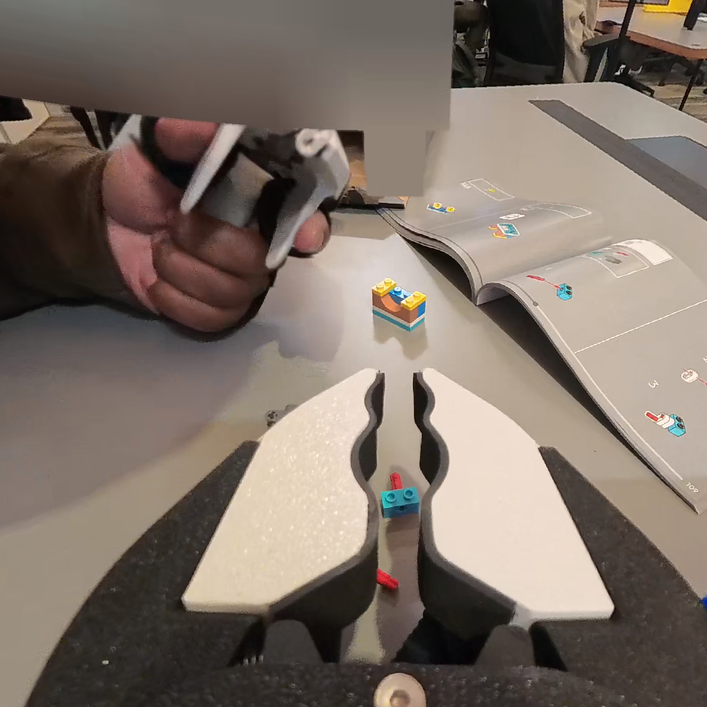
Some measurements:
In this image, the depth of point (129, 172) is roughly 23.5 cm.
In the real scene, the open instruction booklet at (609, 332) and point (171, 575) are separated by 25.2 cm, point to point.
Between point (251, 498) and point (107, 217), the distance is 22.8 cm.
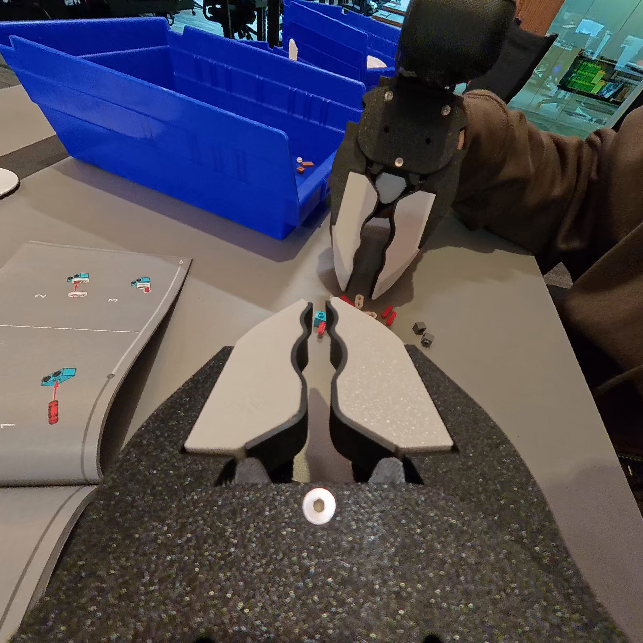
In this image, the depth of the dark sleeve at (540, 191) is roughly 29.6 cm.
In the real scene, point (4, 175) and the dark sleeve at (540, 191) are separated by 55.1 cm, point to point.
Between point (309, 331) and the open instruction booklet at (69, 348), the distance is 14.4 cm.
